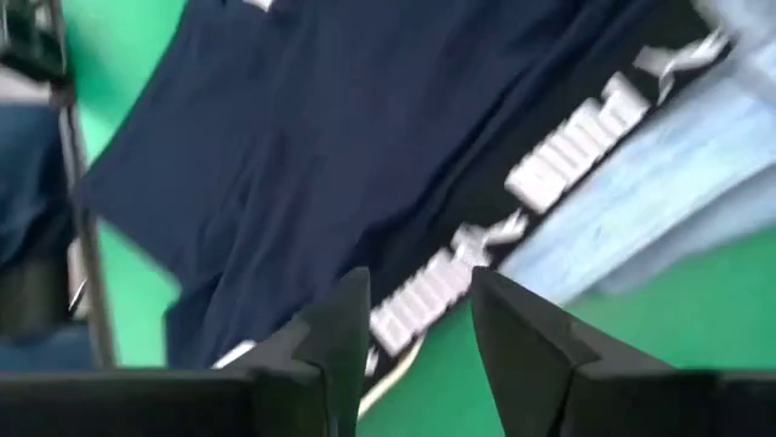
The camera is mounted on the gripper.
how far ahead of the gripper tips is the denim seen at 701,149 along its axis
(Unit: inches) 4.0 inches
From the wrist cam's point of view, where is the denim seen at 701,149 relative to the gripper's aim, horizontally and vertically? (Unit: inches) Right: 5.9 inches, then up: 0.8 inches
